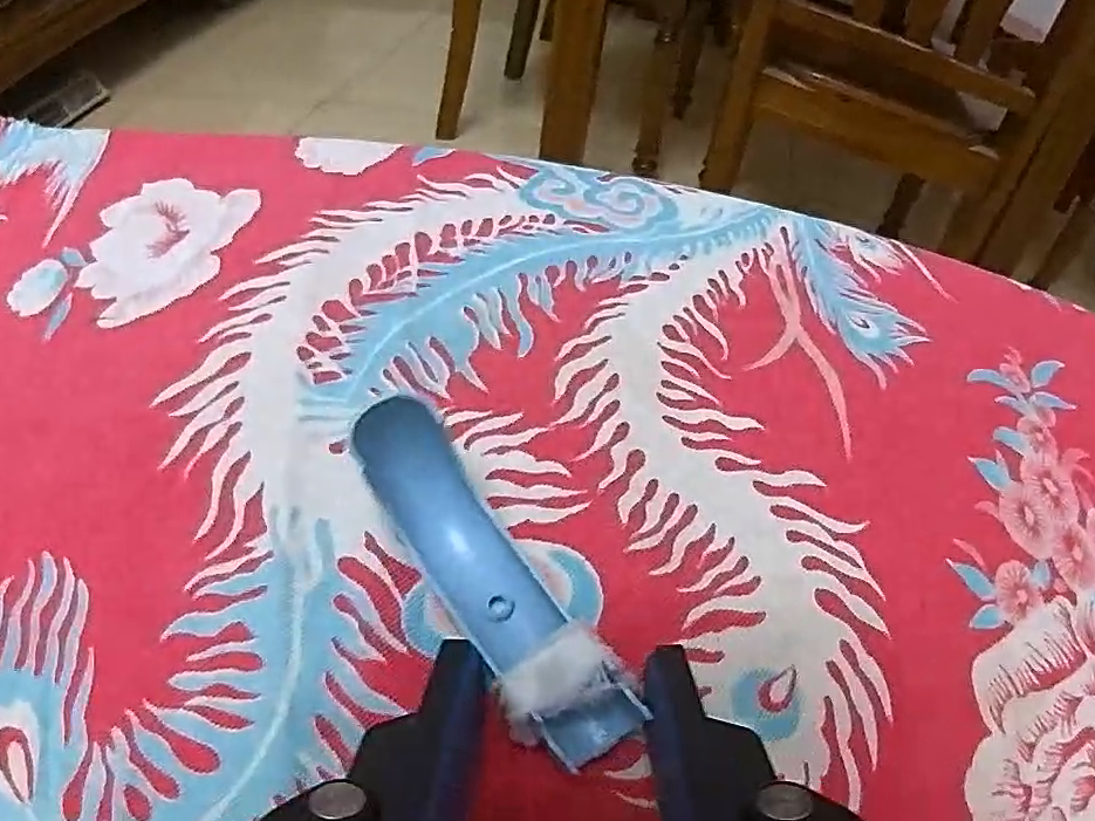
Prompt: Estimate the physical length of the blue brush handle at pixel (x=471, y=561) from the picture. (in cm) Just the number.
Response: 5.3

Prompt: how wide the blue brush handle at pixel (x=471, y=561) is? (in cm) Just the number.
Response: 1.5

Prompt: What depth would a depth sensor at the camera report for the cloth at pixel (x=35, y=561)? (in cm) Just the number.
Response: 12.7

